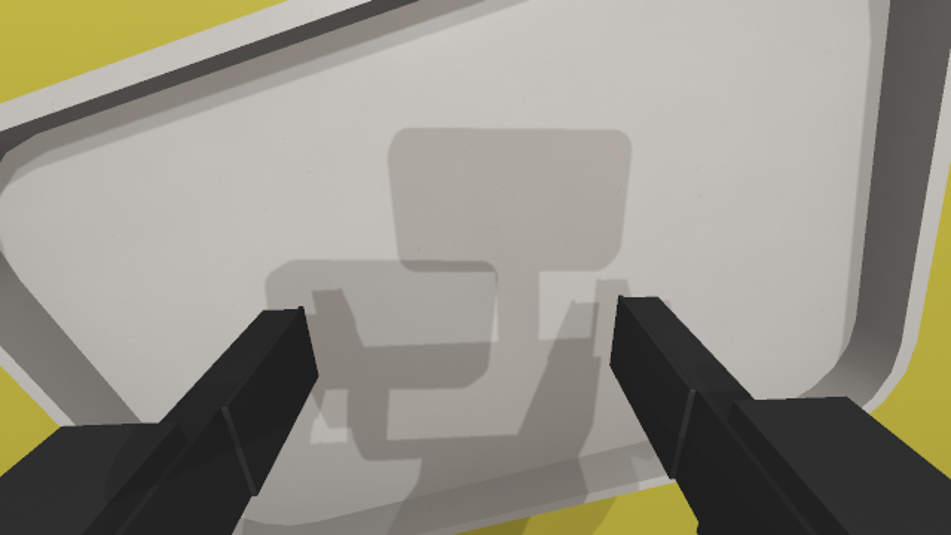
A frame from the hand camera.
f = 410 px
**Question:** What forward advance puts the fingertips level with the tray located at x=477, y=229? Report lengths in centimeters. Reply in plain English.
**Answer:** Approx. 2.7 centimeters.

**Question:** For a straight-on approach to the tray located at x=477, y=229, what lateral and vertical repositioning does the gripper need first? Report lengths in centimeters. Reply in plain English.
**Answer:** Slide 0.5 centimeters right and 2.3 centimeters up.

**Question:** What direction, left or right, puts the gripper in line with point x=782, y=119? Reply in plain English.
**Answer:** Right, that's it.

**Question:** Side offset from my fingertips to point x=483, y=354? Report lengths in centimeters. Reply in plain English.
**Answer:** That's 0.7 centimeters right.

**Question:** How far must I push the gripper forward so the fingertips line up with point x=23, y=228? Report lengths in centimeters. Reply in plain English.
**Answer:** 2.5 centimeters from the fingertips.

